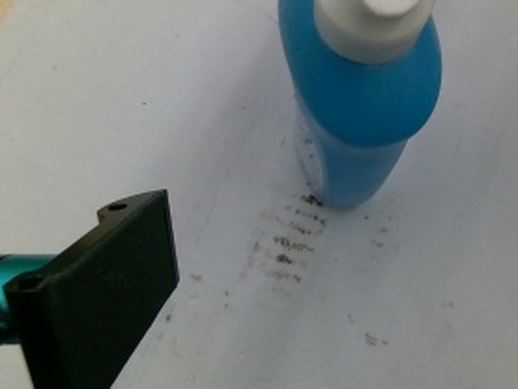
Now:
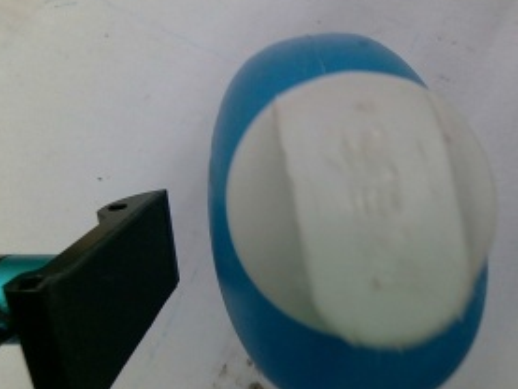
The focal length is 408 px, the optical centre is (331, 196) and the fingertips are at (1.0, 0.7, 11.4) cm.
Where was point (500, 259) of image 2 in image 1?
[467, 153]
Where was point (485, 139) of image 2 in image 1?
[454, 61]
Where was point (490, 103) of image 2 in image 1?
[457, 33]
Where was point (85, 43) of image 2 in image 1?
out of view
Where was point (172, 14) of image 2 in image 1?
out of view
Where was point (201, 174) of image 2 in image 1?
[226, 96]
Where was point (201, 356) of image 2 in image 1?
[237, 237]
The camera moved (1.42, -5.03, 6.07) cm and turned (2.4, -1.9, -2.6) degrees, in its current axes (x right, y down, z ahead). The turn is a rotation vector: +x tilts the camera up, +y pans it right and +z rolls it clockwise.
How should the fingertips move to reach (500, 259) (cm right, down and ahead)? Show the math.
Same point in image 1: (467, 153)
Lens distortion: small
With the camera's turn undone = (467, 153) rotated by (-2.4, 1.9, 2.6) degrees = (483, 176)
Parallax in y = 176 − 259 = -83 px
Pixels from centre = 176 − 196 = -20 px
Depth = (focal length × move down − pixels from centre × move ahead) / parallax = (408 × (-5.03) − (-20) × 6.07) / (-83) = (-2052.24 − (-121.4)) / (-83) = -1930.84 / (-83) = 23.3 cm
Right of the camera = (x − centre x) × depth / focal length = (500 − 331) × 23.3 / 408 = 9.7 cm
Down from the camera = (y − centre y) × depth / focal length = (259 − 196) × 23.3 / 408 = 3.6 cm
Offset = (right, down, depth) − fingertips = (9.7, 3.6, 23.3) − (1.0, 0.7, 11.4) = (8.7, 2.9, 11.9) cm
Between the fingers? no
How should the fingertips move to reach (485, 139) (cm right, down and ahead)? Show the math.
Same point in image 1: (454, 61)
Lens distortion: small
With the camera's turn undone = (454, 61) rotated by (-2.4, 1.9, 2.6) degrees = (473, 84)
Parallax in y = 84 − 139 = -55 px
Pixels from centre = 84 − 196 = -112 px
Depth = (focal length × move down − pixels from centre × move ahead) / parallax = (408 × (-5.03) − (-112) × 6.07) / (-55) = (-2052.24 − (-679.84)) / (-55) = -1372.4 / (-55) = 25.0 cm
Right of the camera = (x − centre x) × depth / focal length = (485 − 331) × 25.0 / 408 = 9.4 cm
Down from the camera = (y − centre y) × depth / focal length = (139 − 196) × 25.0 / 408 = -3.5 cm
Offset = (right, down, depth) − fingertips = (9.4, -3.5, 25.0) − (1.0, 0.7, 11.4) = (8.4, -4.2, 13.6) cm
Between the fingers? no
